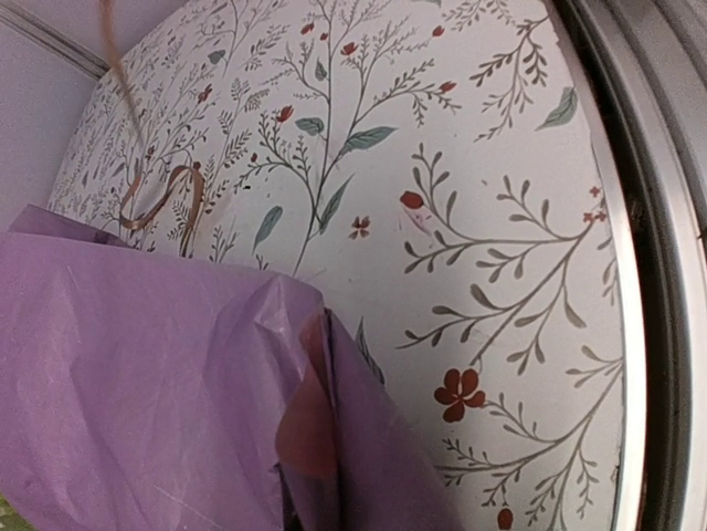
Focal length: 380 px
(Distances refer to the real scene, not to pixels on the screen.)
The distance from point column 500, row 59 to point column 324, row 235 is 120 mm.
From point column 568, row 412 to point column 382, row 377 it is 70 mm.
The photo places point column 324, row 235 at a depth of 172 mm.
